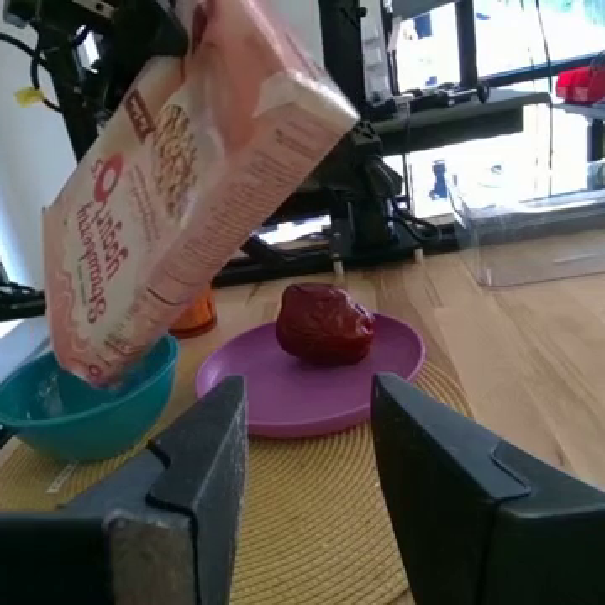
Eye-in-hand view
I'm wondering how far the red fruit at pixel 325,323 is from the purple plate at pixel 303,385. In mm, please. Reply in plain English.
Answer:
About 57 millimeters apart.
Set the gripper width for the red fruit at pixel 325,323: how wide is it (mm)? Reply in plain English.
Answer:
Around 83 millimeters, I'd say.
How far does the red fruit at pixel 325,323 lie from the point of view of this shot (mm)? Reply in plain English.
Answer:
460 millimeters, roughly.
